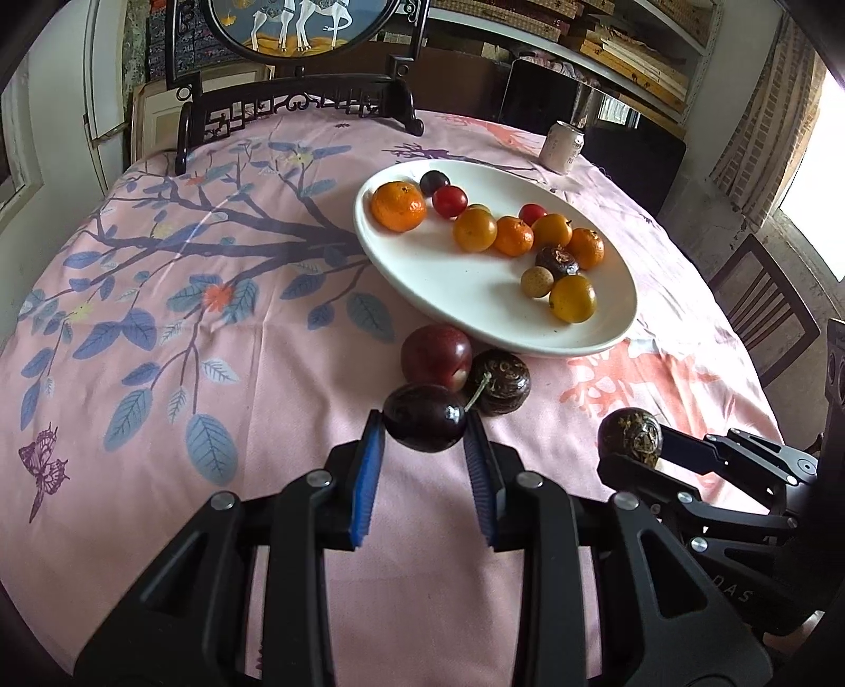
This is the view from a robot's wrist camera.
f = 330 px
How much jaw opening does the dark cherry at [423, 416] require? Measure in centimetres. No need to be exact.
About 3 cm.
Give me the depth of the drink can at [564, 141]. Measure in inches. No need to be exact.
About 17 in.
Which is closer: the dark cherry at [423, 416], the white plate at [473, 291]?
The dark cherry.
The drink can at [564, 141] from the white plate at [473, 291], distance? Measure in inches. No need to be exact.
About 16 in.
